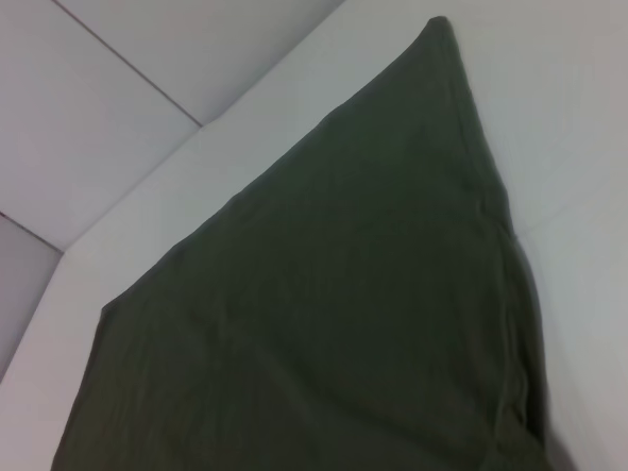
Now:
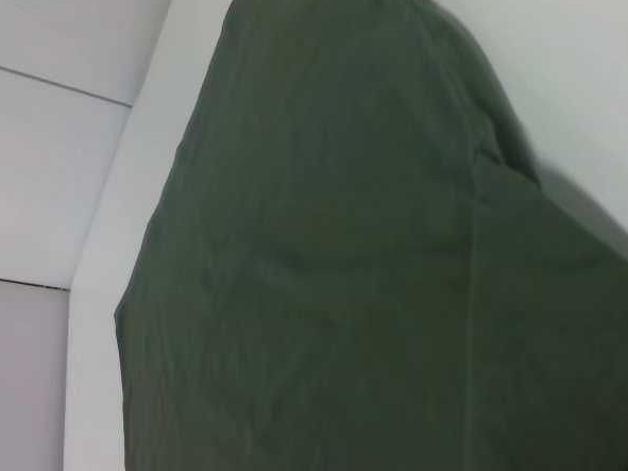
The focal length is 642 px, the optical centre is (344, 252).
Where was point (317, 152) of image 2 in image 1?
[364, 293]
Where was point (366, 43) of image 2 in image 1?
[445, 231]
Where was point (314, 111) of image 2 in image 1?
[375, 255]
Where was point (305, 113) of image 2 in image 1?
[367, 251]
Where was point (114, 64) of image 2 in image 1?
[205, 87]
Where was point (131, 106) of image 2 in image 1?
[201, 126]
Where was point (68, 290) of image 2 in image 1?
[61, 253]
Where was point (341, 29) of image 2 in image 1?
[428, 204]
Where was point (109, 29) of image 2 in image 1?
[216, 58]
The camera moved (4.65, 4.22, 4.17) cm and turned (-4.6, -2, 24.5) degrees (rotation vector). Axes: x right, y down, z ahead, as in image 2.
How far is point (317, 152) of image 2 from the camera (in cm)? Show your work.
In image 1: (364, 293)
Lens distortion: small
Corrected for the turn = (364, 293) rotated by (4.6, 2, -24.5) degrees = (390, 226)
Disparity in y = 226 - 152 = 74 px
Pixels from centre = 226 - 252 = -26 px
Depth = (focal length * move down - pixels from centre * move ahead) / disparity = (642 * 4.22 - (-26) * 4.17) / 74 = (2709.24 - (-108.42)) / 74 = 2817.66 / 74 = 38.1 cm
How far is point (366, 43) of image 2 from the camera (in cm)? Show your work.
In image 1: (445, 231)
Lens distortion: small
Corrected for the turn = (445, 231) rotated by (4.6, 2, -24.5) degrees = (439, 135)
Disparity in y = 135 - 43 = 92 px
Pixels from centre = 135 - 252 = -117 px
Depth = (focal length * move down - pixels from centre * move ahead) / disparity = (642 * 4.22 - (-117) * 4.17) / 92 = (2709.24 - (-487.89)) / 92 = 3197.13 / 92 = 34.8 cm
